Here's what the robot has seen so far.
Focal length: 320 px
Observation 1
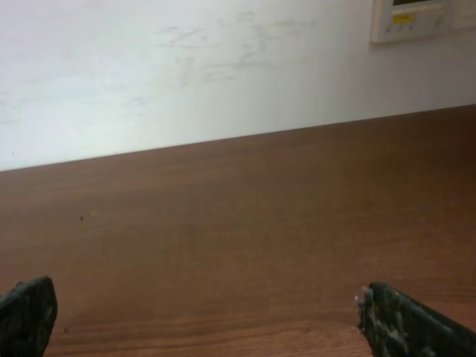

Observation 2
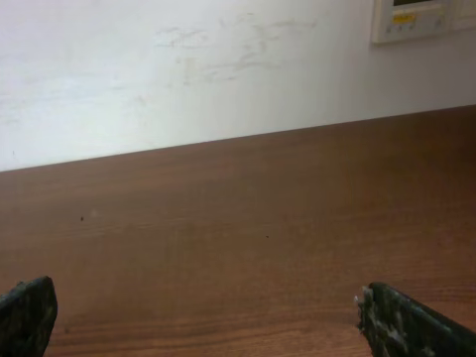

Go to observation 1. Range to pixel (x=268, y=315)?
28.3 cm
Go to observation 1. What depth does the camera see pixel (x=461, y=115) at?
62.2 cm
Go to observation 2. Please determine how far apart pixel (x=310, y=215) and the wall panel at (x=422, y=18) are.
41.3 cm
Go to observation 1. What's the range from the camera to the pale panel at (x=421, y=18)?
55.7 cm
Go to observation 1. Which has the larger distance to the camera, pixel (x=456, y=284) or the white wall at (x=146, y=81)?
the white wall at (x=146, y=81)
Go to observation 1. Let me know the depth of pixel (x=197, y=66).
55.3 cm
